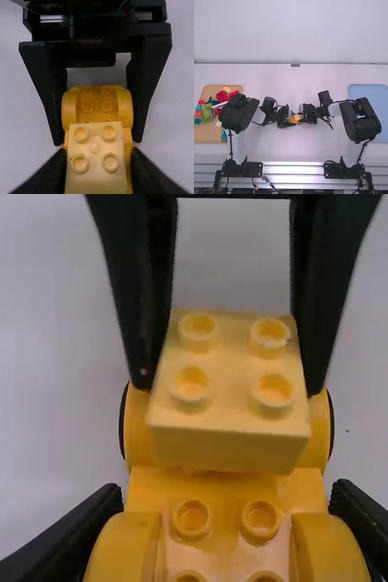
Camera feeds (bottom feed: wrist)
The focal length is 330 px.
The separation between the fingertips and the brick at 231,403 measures 0.038 meters.
